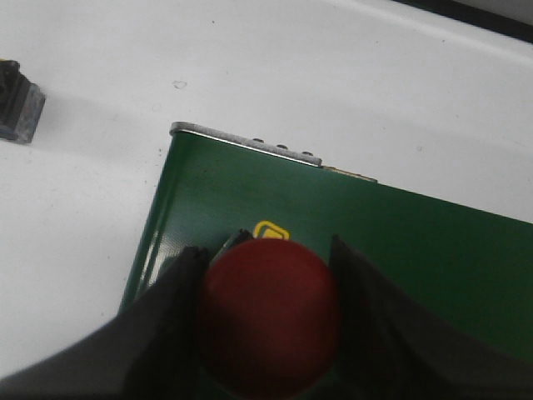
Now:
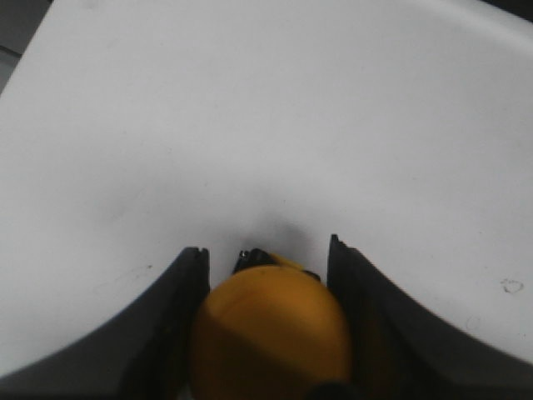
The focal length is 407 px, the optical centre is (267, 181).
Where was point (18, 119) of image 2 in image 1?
out of view
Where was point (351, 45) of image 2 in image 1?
out of view
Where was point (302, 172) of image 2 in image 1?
[37, 33]
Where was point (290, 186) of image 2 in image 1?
[29, 43]
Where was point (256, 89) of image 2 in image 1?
out of view
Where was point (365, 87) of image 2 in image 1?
out of view
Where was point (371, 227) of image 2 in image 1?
[87, 61]
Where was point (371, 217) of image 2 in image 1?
[86, 55]
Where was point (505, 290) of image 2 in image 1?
[176, 87]
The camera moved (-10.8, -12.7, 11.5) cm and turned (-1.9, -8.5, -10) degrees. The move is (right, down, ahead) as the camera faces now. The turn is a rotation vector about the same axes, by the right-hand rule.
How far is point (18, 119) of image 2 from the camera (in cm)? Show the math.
Match in image 1: out of view, so can't triangulate
Estimated depth ≈ 17.7 cm
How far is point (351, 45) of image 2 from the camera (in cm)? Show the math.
Match in image 1: out of view, so can't triangulate
Estimated depth ≈ 18.9 cm
